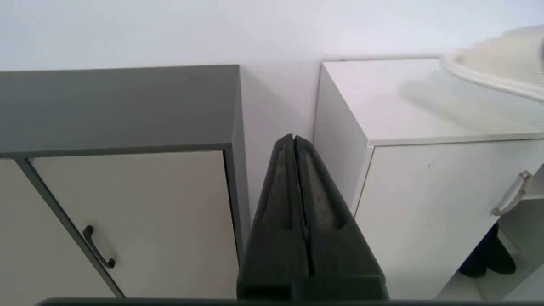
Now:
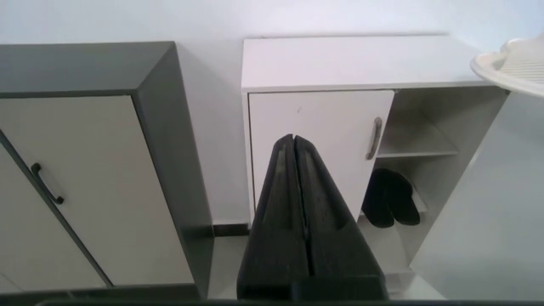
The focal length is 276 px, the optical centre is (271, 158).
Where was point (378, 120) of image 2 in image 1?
[525, 173]
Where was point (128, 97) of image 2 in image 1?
[220, 151]
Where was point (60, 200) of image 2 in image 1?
[112, 263]
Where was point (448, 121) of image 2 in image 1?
out of view
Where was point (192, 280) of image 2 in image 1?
out of view
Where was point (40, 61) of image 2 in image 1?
[89, 96]
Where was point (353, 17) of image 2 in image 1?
[453, 36]
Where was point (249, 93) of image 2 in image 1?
[376, 147]
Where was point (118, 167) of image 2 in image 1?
[189, 229]
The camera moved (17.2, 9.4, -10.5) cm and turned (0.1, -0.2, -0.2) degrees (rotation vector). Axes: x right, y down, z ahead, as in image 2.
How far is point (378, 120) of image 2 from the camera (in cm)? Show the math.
Same point in image 1: (525, 173)
Lens distortion: small
With the camera's turn undone = (525, 173) rotated by (-0.1, 0.2, 0.2) degrees = (527, 174)
Disparity in x = 527 - 378 = 149 px
Pixels from centre = 527 - 271 = 256 px
Depth = (focal length * move right - pixels from centre * move ahead) / disparity = (276 * 17.2 - 256 * (-10.5)) / 149 = (4747.2 - (-2688)) / 149 = 7435.2 / 149 = 49.9 cm
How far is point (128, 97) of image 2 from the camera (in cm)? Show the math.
Same point in image 1: (220, 151)
Lens distortion: small
With the camera's turn undone = (220, 151) rotated by (-0.1, 0.2, 0.2) degrees = (221, 151)
Disparity in x = 221 - 128 = 93 px
Pixels from centre = 221 - 271 = -50 px
Depth = (focal length * move right - pixels from centre * move ahead) / disparity = (276 * 17.2 - (-50) * (-10.5)) / 93 = (4747.2 - 525) / 93 = 4222.2 / 93 = 45.4 cm
